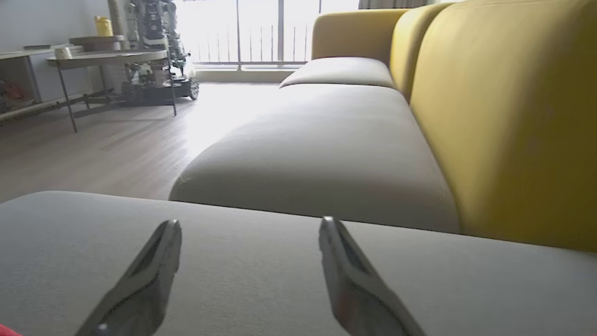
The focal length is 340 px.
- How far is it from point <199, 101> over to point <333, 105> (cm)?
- ~215.5 cm
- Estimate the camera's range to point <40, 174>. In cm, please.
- That's 152.6 cm.
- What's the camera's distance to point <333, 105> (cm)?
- About 118.4 cm from the camera.
